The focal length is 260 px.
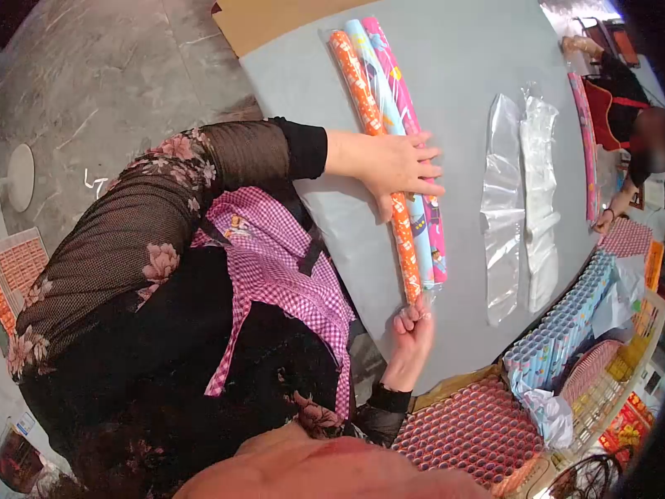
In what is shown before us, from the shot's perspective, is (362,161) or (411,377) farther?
(411,377)

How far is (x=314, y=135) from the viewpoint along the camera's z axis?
280mm

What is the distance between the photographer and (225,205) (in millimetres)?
385

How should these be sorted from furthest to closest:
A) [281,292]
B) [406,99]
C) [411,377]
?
[411,377], [406,99], [281,292]

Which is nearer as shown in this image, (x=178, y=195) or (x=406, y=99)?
(x=178, y=195)

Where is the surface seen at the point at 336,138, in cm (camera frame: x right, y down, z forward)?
(0.7, -12.8, 27.9)

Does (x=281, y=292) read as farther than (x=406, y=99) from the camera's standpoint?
No

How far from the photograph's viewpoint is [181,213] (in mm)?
176

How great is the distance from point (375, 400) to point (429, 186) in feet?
1.801

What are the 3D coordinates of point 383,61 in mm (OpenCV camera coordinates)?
(87, -279, 304)

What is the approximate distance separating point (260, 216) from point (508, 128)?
51.0 cm

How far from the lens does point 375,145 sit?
302 millimetres

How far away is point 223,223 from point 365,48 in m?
0.365

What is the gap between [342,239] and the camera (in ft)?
1.346

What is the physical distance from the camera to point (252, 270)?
25.4cm

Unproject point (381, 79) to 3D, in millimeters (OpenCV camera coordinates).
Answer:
(80, -246, 311)

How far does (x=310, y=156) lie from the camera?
0.288 m

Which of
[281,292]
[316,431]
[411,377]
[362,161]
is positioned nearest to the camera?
[316,431]

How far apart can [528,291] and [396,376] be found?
1.431 ft

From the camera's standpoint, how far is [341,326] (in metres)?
0.303

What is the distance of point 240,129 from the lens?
234 mm

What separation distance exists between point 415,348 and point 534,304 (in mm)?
431

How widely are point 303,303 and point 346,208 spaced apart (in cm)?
17.7
